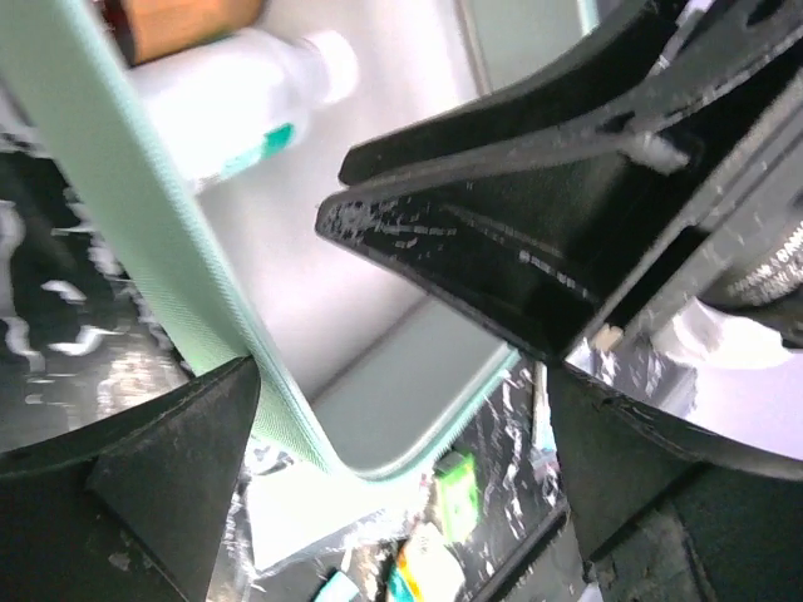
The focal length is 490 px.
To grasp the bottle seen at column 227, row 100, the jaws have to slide left.
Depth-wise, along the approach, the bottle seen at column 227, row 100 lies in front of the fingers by 0.084 m.
